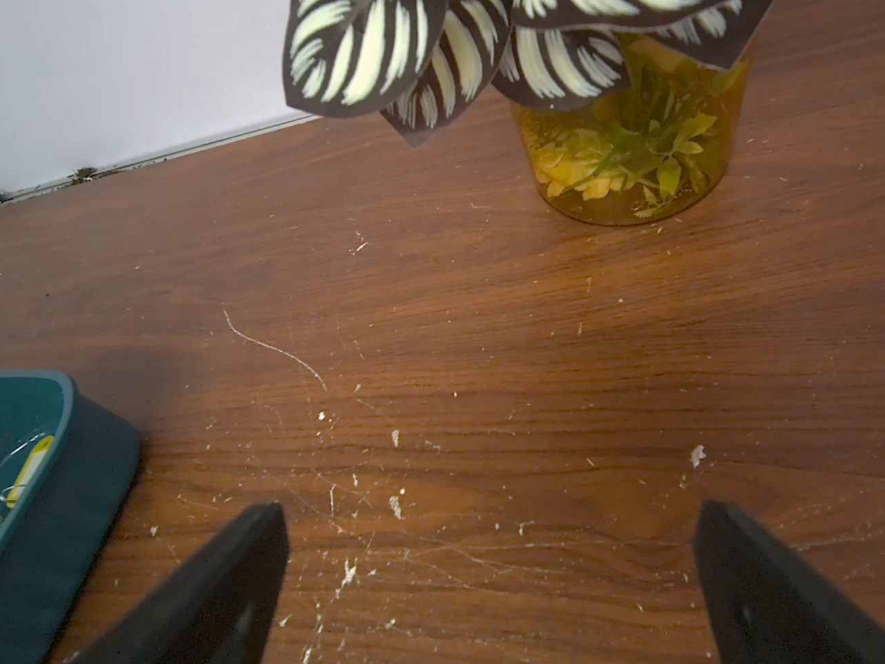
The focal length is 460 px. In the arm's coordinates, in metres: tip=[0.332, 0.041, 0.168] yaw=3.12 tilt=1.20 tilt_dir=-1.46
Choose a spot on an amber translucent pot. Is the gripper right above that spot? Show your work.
Amber translucent pot: pixel (626, 158)
Spot straight below the gripper: (592, 626)
Gap right in the image: about 0.061 m
Gap up in the image: about 0.206 m
Image right, in the arm's axes = (cos(yaw), sin(yaw)) = (cos(3.12), sin(3.12)) = (-1.000, 0.022)
Image up, in the arm's axes = (-sin(yaw), cos(yaw)) = (-0.022, -1.000)
Move = gap right * image right + gap up * image up = 0.061 * (-1.000, 0.022) + 0.206 * (-0.022, -1.000) = (-0.066, -0.205) m
Goal = tip + move = (0.332, 0.041) + (-0.066, -0.205) = (0.266, -0.164) m
Distance to move = sqrt((-0.066)^2 + (-0.205)^2) = 0.215 m
Lined up (within 0.02 m)? 0.215 >= 0.02, so no
